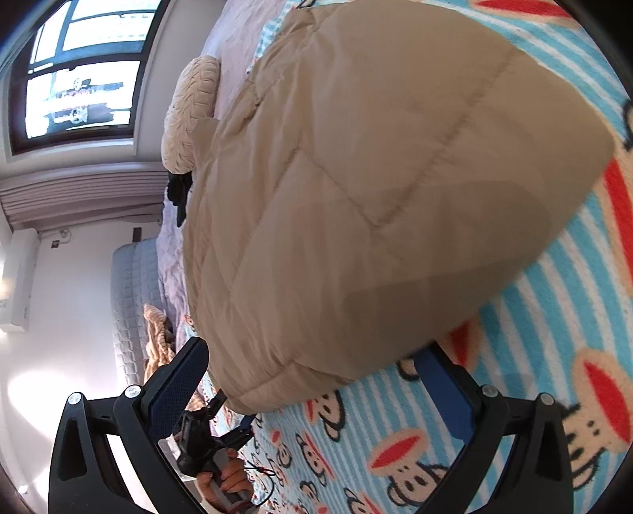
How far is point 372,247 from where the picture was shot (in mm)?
80

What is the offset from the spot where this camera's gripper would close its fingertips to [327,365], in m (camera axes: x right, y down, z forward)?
(0.008, 0.014, -0.007)

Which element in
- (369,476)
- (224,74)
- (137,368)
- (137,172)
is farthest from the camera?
(137,172)

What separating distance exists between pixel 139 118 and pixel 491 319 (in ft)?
6.611

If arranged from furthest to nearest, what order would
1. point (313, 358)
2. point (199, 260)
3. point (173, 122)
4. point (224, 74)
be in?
1. point (173, 122)
2. point (224, 74)
3. point (199, 260)
4. point (313, 358)

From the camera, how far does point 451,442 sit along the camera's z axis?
100 millimetres

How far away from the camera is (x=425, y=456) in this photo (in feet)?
0.369

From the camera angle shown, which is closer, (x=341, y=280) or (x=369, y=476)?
(x=341, y=280)

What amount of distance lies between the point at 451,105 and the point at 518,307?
86mm

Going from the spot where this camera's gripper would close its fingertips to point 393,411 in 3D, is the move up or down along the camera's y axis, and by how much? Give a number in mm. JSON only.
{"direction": "down", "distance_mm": 60}

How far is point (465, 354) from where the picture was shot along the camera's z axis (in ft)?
0.326

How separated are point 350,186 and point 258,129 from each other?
0.260 feet

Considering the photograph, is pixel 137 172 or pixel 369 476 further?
pixel 137 172

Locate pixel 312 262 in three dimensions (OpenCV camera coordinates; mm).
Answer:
(1, -4, 102)

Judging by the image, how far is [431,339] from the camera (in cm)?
9.2

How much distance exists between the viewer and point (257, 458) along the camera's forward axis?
1.463 ft

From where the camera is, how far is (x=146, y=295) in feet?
4.372

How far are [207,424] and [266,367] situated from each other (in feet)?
0.851

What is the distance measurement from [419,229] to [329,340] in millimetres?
64

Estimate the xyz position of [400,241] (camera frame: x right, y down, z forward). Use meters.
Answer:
(0.029, -0.009, 0.074)

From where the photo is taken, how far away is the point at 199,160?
259 millimetres

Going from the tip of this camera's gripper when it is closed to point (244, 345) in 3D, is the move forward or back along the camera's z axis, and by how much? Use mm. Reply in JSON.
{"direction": "forward", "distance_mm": 42}

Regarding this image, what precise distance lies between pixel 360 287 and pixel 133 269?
6.007 feet

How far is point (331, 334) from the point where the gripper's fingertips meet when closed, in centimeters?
2.7

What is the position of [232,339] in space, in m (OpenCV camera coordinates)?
(-0.065, 0.056, 0.189)

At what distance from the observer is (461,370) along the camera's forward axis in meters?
0.076

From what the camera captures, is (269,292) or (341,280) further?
(269,292)
